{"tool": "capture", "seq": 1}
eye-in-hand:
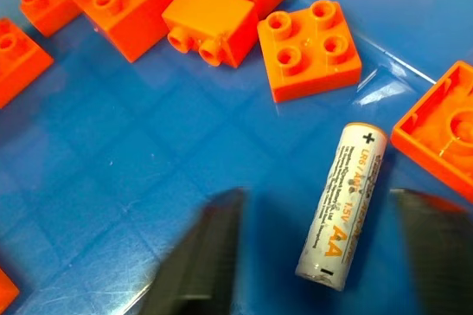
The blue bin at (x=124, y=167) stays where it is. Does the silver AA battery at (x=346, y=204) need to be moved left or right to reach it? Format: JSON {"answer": "left"}
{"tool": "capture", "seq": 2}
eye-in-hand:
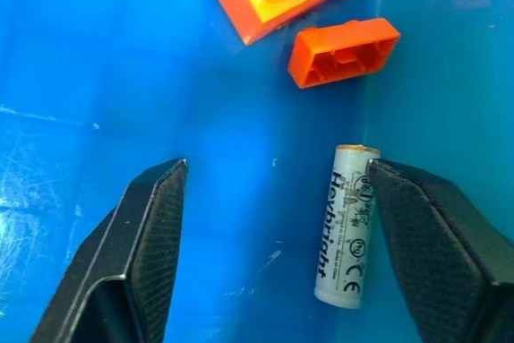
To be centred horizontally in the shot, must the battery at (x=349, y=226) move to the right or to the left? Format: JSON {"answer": "left"}
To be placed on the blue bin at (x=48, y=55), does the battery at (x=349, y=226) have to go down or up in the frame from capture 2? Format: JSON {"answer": "up"}
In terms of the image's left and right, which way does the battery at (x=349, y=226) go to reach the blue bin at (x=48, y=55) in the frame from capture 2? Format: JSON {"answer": "left"}
